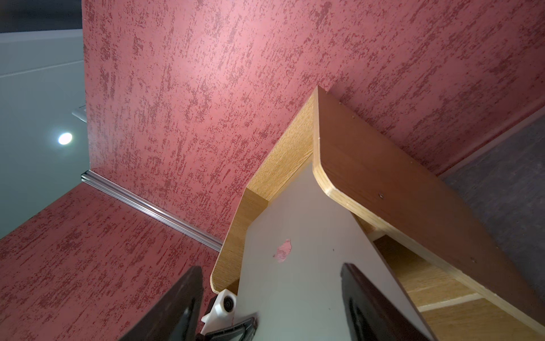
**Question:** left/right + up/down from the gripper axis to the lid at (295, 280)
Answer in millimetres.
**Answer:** 28 millimetres to the right / 115 millimetres down

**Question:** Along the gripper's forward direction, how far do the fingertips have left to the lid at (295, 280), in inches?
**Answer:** 3.1 inches

